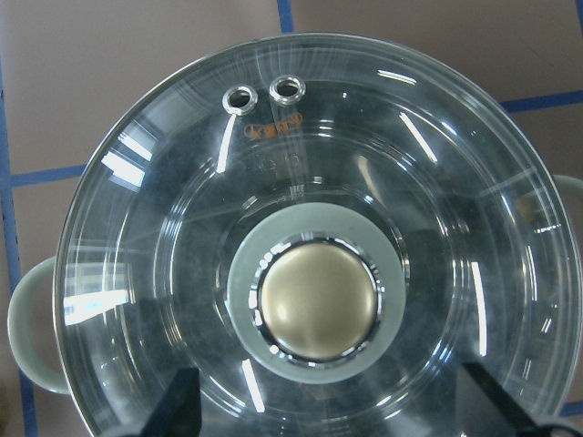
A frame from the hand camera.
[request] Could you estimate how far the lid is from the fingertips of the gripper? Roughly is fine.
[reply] ~6 cm
